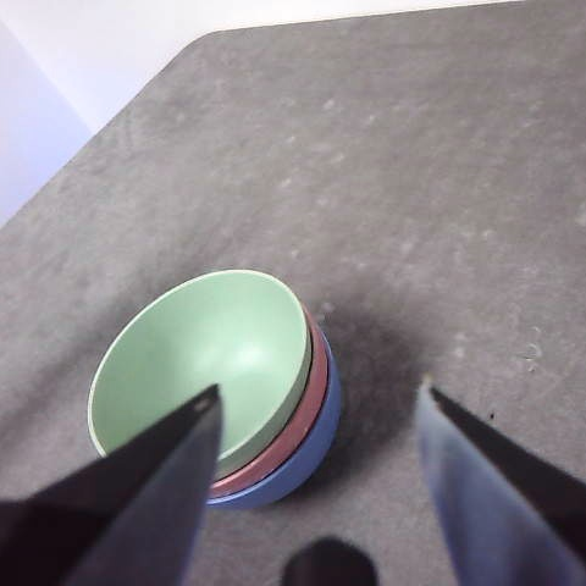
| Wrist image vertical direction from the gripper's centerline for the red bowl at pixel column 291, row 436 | down |
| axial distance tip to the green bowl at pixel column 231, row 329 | 27 cm |
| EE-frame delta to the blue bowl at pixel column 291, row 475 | left: 2 cm, then down: 16 cm, then forward: 16 cm |
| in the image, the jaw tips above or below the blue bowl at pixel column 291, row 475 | above |
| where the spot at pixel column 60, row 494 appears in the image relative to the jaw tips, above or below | below |
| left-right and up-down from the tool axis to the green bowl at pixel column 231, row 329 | left: 7 cm, then down: 11 cm |
